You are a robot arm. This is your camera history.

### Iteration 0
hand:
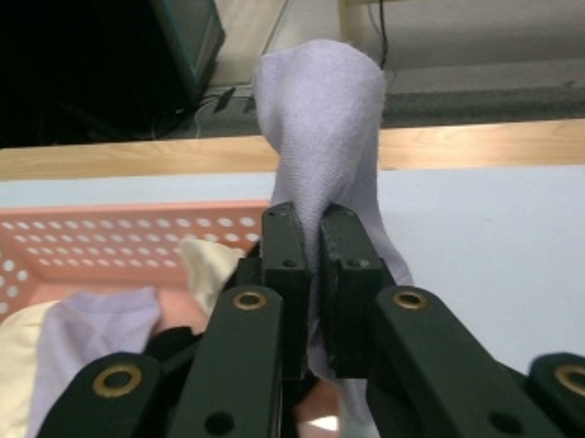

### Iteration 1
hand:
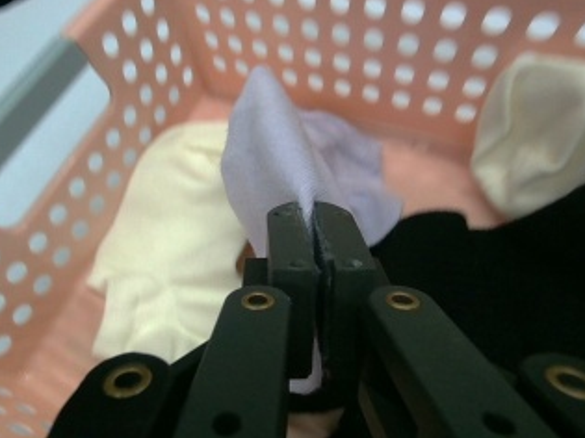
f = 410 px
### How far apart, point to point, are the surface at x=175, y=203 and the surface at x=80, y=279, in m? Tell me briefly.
Straight line: 0.060 m.

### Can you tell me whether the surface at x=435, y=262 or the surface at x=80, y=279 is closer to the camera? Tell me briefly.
Going with the surface at x=435, y=262.

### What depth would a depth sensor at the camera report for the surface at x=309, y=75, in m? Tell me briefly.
Approximately 0.206 m.

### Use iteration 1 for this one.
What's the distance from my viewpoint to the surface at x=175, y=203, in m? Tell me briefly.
About 0.202 m.

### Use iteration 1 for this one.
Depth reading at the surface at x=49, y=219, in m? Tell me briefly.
0.173 m.

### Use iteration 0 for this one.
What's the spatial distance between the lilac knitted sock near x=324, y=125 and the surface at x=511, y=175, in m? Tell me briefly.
They're about 0.282 m apart.

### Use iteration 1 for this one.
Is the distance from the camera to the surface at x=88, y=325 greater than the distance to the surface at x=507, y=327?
yes

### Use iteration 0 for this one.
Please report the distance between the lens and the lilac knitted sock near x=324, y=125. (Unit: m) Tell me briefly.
Close to 0.104 m.

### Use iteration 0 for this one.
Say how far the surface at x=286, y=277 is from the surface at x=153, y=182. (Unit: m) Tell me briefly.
I'd say 0.372 m.

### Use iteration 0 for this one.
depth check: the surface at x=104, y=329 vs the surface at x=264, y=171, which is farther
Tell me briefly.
the surface at x=264, y=171

